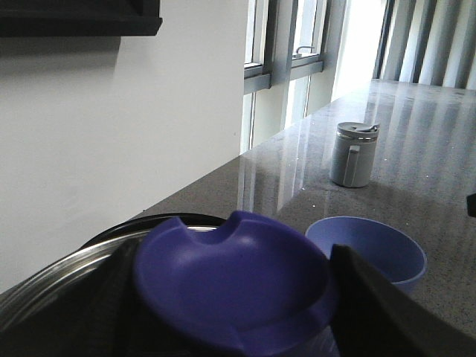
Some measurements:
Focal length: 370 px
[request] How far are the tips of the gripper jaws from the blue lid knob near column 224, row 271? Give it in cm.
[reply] Approximately 1.2 cm.
